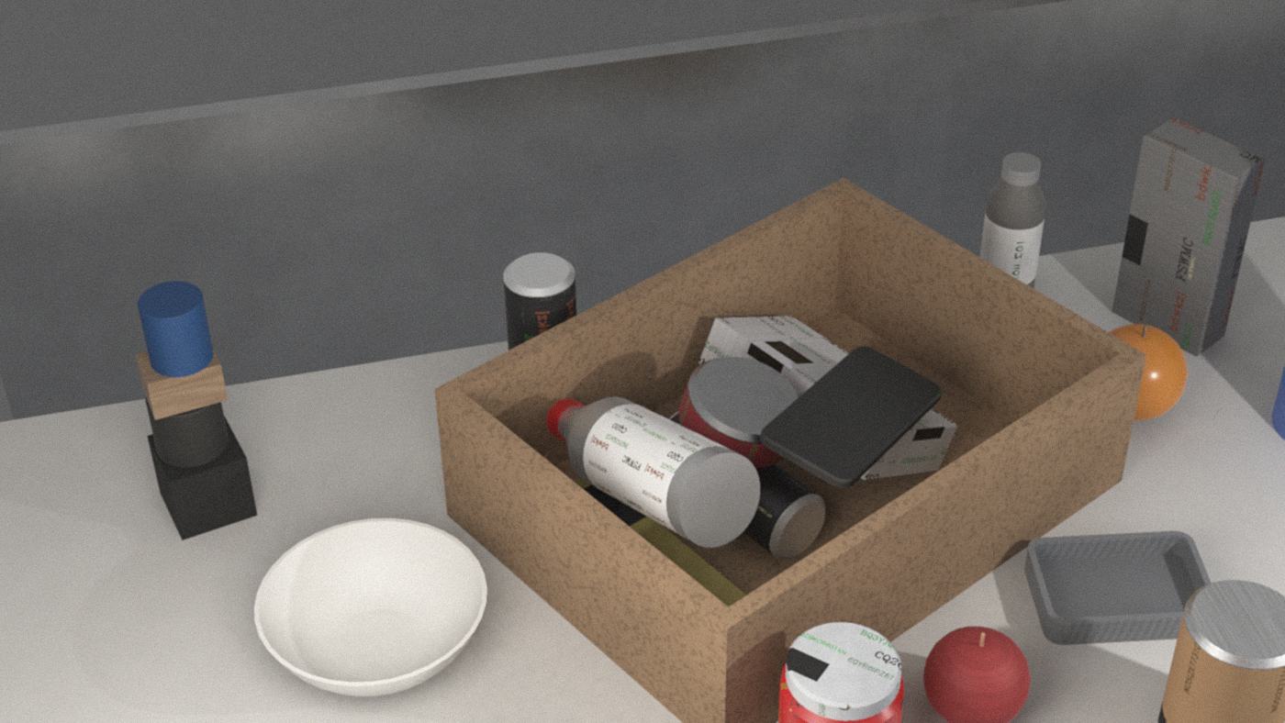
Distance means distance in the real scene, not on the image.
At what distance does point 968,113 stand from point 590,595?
0.696 m

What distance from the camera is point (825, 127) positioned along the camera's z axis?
67.87 inches

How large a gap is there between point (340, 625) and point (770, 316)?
0.436m

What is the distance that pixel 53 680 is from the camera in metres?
1.284

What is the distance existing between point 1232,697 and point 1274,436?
0.360 metres

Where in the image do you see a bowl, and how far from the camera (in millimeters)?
[371,606], 1328 millimeters

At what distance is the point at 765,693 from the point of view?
4.005 ft

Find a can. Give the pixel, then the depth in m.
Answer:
(736, 405), 1.346 m

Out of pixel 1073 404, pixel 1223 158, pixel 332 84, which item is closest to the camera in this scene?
pixel 1073 404

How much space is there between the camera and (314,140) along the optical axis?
5.264ft

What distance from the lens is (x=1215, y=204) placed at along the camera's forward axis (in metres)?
1.456

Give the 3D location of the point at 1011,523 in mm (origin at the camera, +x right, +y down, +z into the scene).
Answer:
(257, 113, 1337)

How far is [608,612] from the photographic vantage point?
1.266 m

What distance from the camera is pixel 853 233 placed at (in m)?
1.529

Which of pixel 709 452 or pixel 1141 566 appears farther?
pixel 1141 566

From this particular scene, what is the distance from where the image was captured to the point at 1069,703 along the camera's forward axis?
125.9cm

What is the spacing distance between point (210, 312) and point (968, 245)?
0.716m

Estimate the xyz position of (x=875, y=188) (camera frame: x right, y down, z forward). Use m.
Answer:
(0.216, -0.160, 1.780)

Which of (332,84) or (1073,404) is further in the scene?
(332,84)
